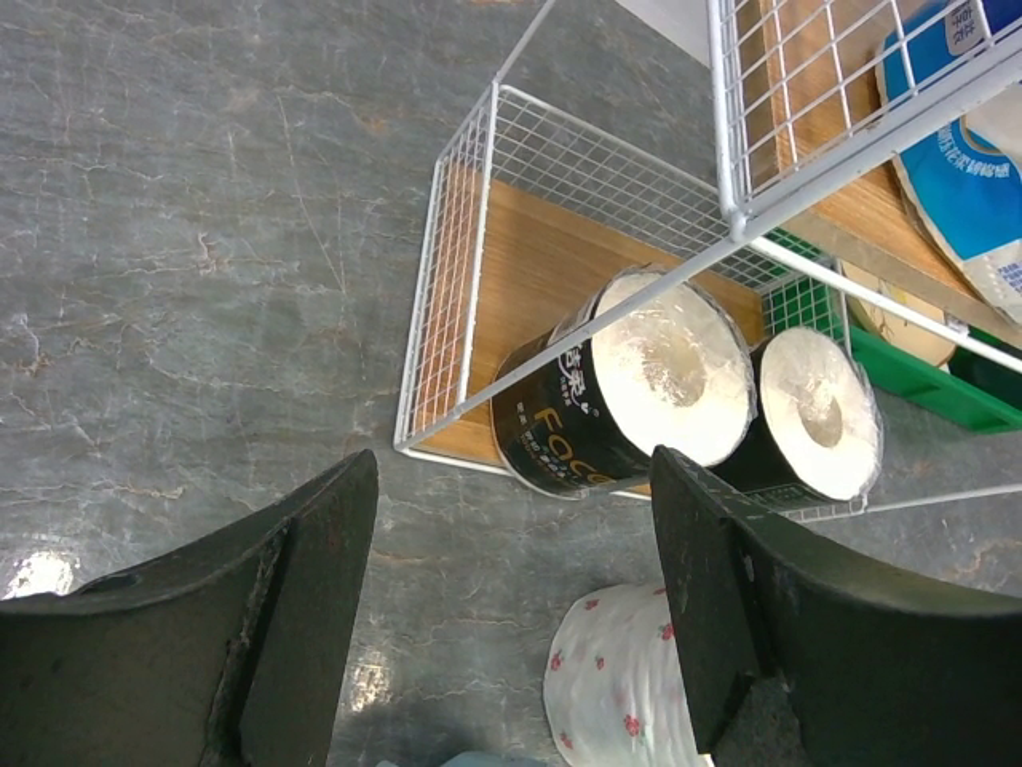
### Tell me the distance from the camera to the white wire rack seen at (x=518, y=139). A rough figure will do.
roughly 45 cm

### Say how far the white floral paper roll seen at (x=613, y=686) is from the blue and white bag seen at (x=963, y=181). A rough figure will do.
roughly 25 cm

